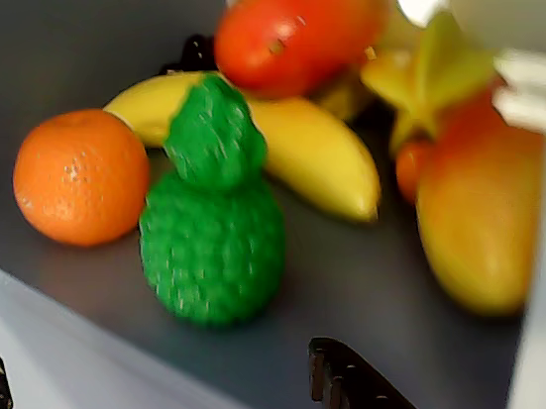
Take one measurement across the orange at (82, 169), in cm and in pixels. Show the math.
Real span ≈ 5.2 cm
Endpoints: (68, 243), (94, 109)
Span in the image = sqrt((94 - 68)^2 + (243 - 109)^2) = 136 px
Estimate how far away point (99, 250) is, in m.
0.236
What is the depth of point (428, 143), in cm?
22.6
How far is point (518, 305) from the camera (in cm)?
17.6
